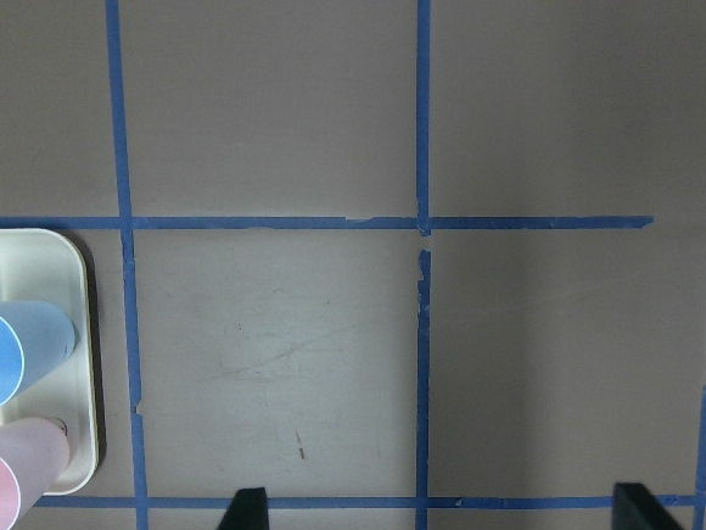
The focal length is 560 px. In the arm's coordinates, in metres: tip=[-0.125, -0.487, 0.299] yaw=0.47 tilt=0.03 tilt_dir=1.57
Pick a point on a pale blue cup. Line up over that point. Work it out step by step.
Pale blue cup: at (37, 332)
Going straight down, the gripper lands at: (406, 331)
Offset right in the picture: about -0.270 m
Offset up in the picture: about 0.015 m
Picture right, in the arm's axes = (cos(yaw), sin(yaw)) = (cos(0.47), sin(0.47)) = (0.892, 0.453)
Picture up, in the arm's axes = (-sin(yaw), cos(yaw)) = (-0.453, 0.892)
Move = offset right * picture right + offset up * picture up = -0.270 * (0.892, 0.453) + 0.015 * (-0.453, 0.892) = (-0.248, -0.109) m
Target = tip + move = (-0.125, -0.487) + (-0.248, -0.109) = (-0.373, -0.596) m
Distance to move = sqrt((-0.248)^2 + (-0.109)^2) = 0.271 m
Lined up before moving (within 0.02 m)? 0.271 >= 0.02, so no
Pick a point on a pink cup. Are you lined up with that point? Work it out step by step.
Pink cup: at (33, 445)
Going straight down, the gripper lands at: (406, 331)
Offset right in the picture: about -0.289 m
Offset up in the picture: about -0.075 m
Picture right, in the arm's axes = (cos(yaw), sin(yaw)) = (cos(0.47), sin(0.47)) = (0.892, 0.453)
Picture up, in the arm's axes = (-sin(yaw), cos(yaw)) = (-0.453, 0.892)
Move = offset right * picture right + offset up * picture up = -0.289 * (0.892, 0.453) + (-0.075) * (-0.453, 0.892) = (-0.224, -0.198) m
Target = tip + move = (-0.125, -0.487) + (-0.224, -0.198) = (-0.349, -0.685) m
Distance to move = sqrt((-0.224)^2 + (-0.198)^2) = 0.299 m
Lined up (within 0.02 m)? 0.299 >= 0.02, so no
